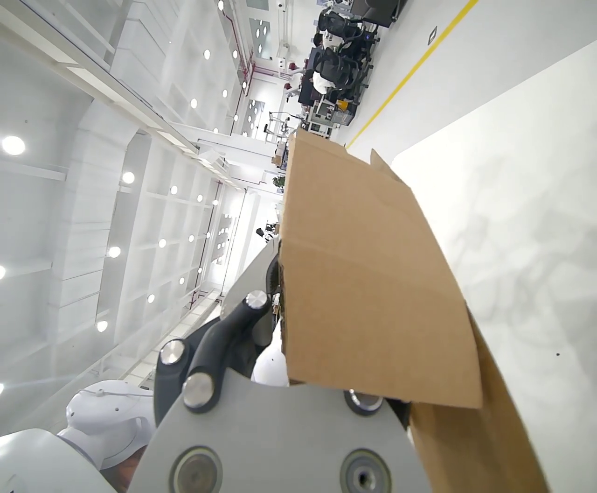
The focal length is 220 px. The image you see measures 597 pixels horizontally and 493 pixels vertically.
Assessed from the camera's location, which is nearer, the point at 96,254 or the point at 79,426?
the point at 79,426

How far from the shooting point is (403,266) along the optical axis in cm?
8.8

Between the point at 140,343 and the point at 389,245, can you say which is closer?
the point at 389,245

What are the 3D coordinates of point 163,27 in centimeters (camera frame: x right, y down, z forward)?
(-238.5, -387.2, 382.0)

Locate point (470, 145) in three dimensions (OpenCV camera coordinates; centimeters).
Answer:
(29.1, -14.7, 34.2)

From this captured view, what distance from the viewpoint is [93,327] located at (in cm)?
371.4

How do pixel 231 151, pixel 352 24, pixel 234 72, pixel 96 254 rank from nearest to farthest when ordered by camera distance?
pixel 352 24, pixel 96 254, pixel 231 151, pixel 234 72

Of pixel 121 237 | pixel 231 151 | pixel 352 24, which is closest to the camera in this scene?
pixel 352 24

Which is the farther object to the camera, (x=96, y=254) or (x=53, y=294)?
(x=96, y=254)

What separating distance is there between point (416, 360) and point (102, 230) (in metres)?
5.145

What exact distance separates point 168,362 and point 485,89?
4.461ft

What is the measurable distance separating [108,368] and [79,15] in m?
5.776

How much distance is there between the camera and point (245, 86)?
6105mm

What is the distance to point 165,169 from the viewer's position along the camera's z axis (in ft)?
16.572

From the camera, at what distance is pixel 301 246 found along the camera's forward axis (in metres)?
0.078

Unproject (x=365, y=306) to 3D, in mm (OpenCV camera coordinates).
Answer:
(23, 22, 70)

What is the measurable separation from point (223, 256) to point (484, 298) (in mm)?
7071

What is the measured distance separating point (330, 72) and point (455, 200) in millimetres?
2556

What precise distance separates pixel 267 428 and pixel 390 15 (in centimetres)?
297.4

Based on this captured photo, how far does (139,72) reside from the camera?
144.43 inches

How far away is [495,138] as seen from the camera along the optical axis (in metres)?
0.296

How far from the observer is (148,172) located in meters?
4.562

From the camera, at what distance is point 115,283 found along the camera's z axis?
161.63 inches
